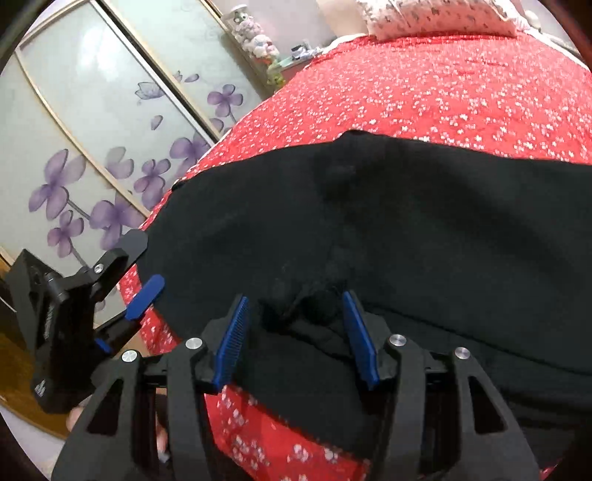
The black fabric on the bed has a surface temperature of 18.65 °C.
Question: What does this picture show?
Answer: It shows black grippers with blue pads at a dark piece of cloth laid out on a bed with a red patterned sheet.

Question: I'm trying to figure out if the point at (x=467, y=338) or the point at (x=350, y=279) is closer to the camera. Which?
Answer: Pretty sure it's the point at (x=467, y=338).

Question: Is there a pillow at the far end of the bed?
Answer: Yes, there is a pillow at the far end of the bed.

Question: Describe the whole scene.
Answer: A black piece of fabric lies on a bed covered with a red, white-patterned sheet, with a pale patterned pillow at the far end. Black gripper jaws with blue pads reach in from the bottom, and another black gripper with a blue pad is visible at the left. Behind the bed on the left are pale panels decorated with purple flowers.

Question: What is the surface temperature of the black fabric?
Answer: 18.65 °C

